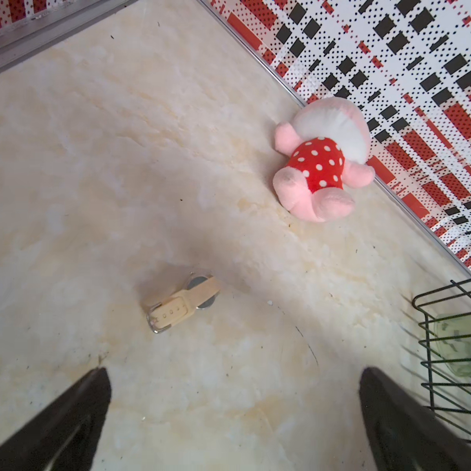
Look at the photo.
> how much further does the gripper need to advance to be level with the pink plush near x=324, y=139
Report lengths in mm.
289 mm
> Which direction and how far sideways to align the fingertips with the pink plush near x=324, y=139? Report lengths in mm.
right 119 mm
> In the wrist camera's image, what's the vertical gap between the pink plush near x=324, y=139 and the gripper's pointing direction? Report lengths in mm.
up 35 mm
